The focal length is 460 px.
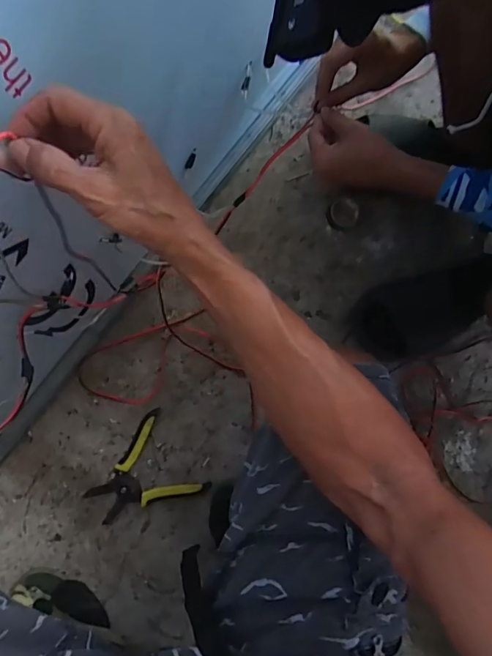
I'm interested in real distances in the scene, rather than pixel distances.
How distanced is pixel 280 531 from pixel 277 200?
48.9cm

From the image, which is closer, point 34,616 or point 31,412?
point 34,616

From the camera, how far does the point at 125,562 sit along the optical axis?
2.184ft

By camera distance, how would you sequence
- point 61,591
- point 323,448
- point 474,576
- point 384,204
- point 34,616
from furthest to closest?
point 384,204 → point 61,591 → point 34,616 → point 323,448 → point 474,576

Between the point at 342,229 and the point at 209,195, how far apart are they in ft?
0.718

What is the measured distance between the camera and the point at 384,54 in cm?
51.3

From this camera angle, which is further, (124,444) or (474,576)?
(124,444)

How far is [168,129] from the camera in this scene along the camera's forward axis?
20.81 inches

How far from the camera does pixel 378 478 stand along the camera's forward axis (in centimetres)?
33.0

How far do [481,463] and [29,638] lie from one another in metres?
0.685

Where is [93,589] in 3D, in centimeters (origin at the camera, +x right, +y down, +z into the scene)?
(-21.7, 37.2, 65.6)

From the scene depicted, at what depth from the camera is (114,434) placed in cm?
66.9

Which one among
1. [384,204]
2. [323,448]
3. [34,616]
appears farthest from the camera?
[384,204]

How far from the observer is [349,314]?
0.722m

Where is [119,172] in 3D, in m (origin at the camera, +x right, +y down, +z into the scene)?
(-0.081, -0.099, 0.295)

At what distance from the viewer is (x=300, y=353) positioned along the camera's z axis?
1.071ft

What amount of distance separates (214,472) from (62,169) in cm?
51.8

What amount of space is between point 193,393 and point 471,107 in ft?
1.700

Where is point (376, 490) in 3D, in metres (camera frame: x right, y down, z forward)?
(0.093, 0.115, 0.328)

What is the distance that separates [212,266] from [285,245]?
419 millimetres

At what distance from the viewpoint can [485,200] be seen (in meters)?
0.485

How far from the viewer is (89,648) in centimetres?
49.0

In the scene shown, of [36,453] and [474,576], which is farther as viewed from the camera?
[36,453]
